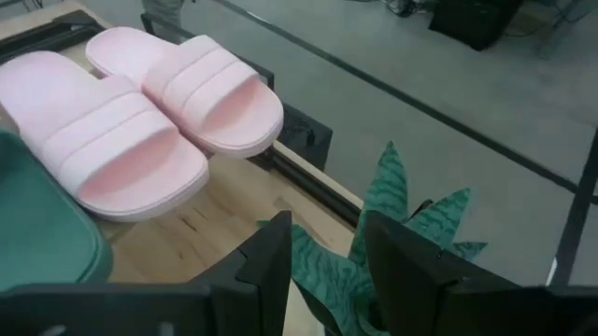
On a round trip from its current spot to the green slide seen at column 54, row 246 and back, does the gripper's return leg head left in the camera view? no
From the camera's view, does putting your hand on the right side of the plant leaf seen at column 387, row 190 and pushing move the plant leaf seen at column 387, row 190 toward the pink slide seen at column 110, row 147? yes
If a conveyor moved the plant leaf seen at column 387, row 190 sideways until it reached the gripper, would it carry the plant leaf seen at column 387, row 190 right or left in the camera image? left
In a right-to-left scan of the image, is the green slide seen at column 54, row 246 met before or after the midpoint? after
